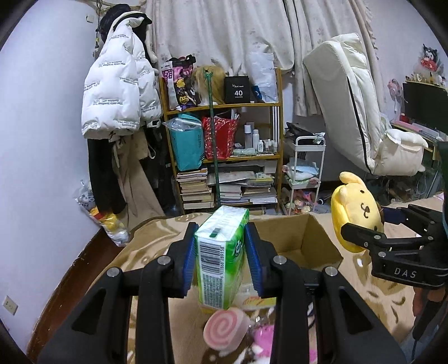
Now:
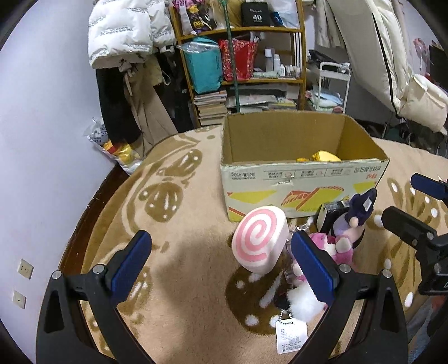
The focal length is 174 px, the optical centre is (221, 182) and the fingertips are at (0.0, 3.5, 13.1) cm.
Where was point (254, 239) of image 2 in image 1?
[220, 331]
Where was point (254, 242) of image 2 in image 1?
[220, 333]
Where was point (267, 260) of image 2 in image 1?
[229, 344]
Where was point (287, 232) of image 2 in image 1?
[247, 324]
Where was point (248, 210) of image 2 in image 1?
[217, 308]
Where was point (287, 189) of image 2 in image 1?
[245, 295]
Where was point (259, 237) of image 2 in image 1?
[224, 330]
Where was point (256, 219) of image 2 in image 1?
[222, 317]
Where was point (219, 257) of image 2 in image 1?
[196, 338]
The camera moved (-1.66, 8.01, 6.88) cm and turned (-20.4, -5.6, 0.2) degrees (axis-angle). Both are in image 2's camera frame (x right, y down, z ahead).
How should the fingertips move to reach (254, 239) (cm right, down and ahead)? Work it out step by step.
In image 1: (220, 331)
Lens distortion: too large to triangulate
Depth ≈ 18.5 cm
Right of the camera ≈ 3.7 cm
Down from the camera ≈ 6.3 cm
From the fingertips = (right, down, depth) − fingertips = (3.7, 6.3, 18.5) − (0.0, 3.5, 13.1) = (3.7, 2.8, 5.4) cm
Between the fingers? no
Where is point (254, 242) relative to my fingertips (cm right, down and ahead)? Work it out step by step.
In image 1: (220, 333)
Lens distortion: too large to triangulate
Depth ≈ 18.3 cm
Right of the camera ≈ 3.7 cm
Down from the camera ≈ 6.6 cm
From the fingertips = (right, down, depth) − fingertips = (3.7, 6.6, 18.3) − (0.0, 3.5, 13.1) = (3.7, 3.1, 5.2) cm
Between the fingers? no
